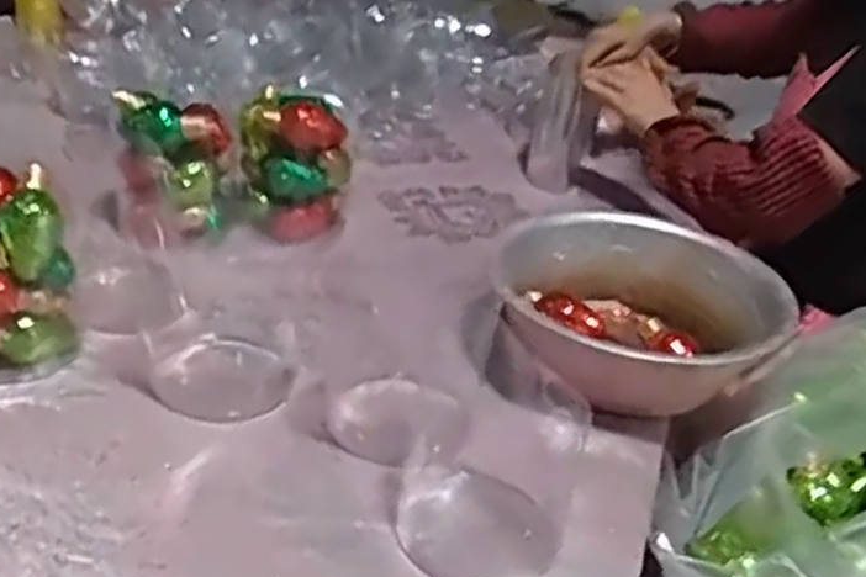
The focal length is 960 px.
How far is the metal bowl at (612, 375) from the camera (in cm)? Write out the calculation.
Edges: (495, 257), (790, 335)
Actual size ≈ 29.8 cm
Apparent size = √((790 - 495)² + (335 - 257)²) = 305 px
Depth = focal length · actual size / apparent size = 960 · 29.8 / 305 = 93.8 cm
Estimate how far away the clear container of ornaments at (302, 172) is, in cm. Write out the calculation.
Edges: (295, 94), (295, 242)
Actual size ≈ 16.7 cm
Apparent size = 242 - 94 = 148 px
Depth = focal length · actual size / apparent size = 960 · 16.7 / 148 = 108.3 cm
